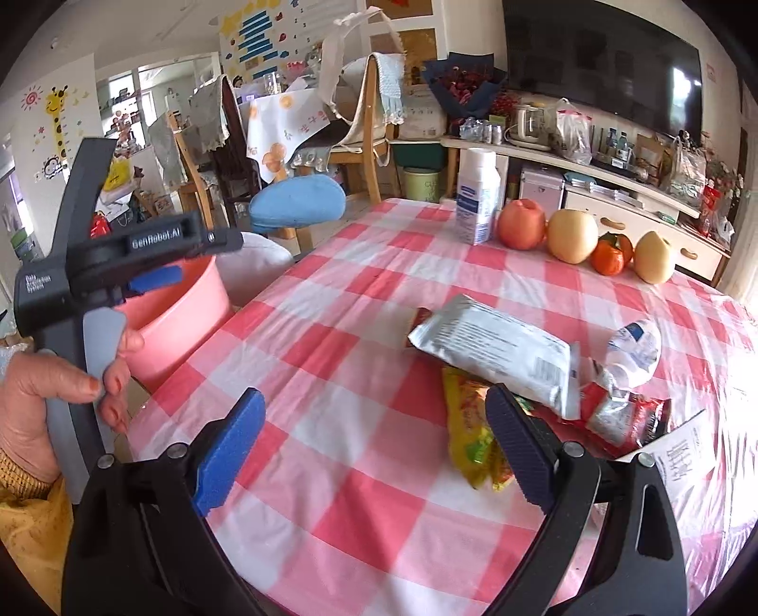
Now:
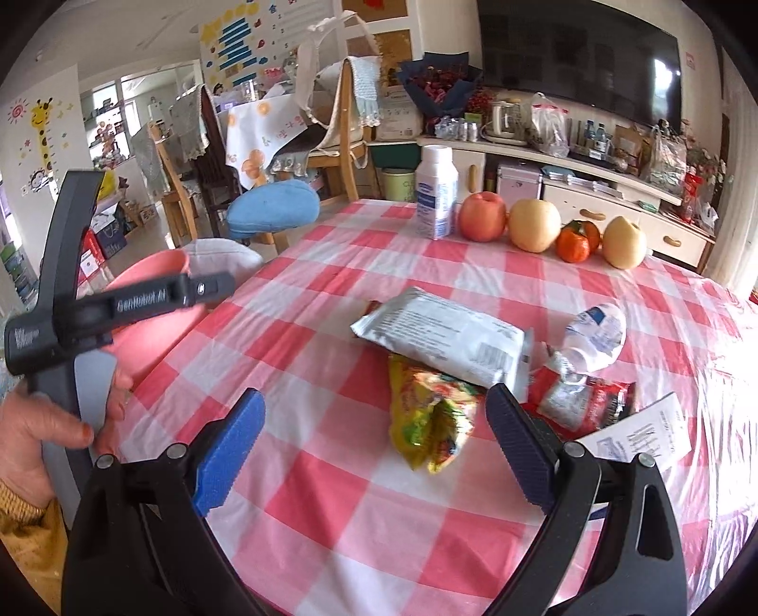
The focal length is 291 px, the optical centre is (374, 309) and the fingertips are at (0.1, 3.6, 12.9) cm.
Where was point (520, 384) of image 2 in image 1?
[572, 400]
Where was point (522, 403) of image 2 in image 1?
[574, 418]
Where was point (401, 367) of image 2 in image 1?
[457, 380]
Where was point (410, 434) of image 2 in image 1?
[473, 452]
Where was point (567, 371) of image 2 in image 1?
[612, 387]
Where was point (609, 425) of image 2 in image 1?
[649, 441]
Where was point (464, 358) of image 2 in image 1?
[523, 374]
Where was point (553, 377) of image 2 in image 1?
[601, 394]
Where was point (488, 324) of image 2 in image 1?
[539, 337]
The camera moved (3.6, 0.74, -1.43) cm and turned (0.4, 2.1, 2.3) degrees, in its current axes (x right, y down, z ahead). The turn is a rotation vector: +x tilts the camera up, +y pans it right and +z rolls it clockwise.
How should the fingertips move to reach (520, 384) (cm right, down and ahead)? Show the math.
Match in image 1: (572, 400)
Lens distortion: too large to triangulate
Depth ≈ 19.1 cm
Right of the camera ≈ 10.8 cm
Down from the camera ≈ 5.6 cm
From the fingertips = (right, down, depth) - fingertips = (10.8, 5.6, 19.1) - (0.1, 3.6, 12.9) = (10.7, 2.0, 6.2) cm
Is that point where the fingertips would close? no
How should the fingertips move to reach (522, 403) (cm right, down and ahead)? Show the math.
Match in image 1: (574, 418)
Lens distortion: too large to triangulate
Depth ≈ 17.6 cm
Right of the camera ≈ 10.3 cm
Down from the camera ≈ 6.5 cm
From the fingertips = (right, down, depth) - fingertips = (10.3, 6.5, 17.6) - (0.1, 3.6, 12.9) = (10.2, 2.9, 4.7) cm
Is that point where the fingertips would close? no
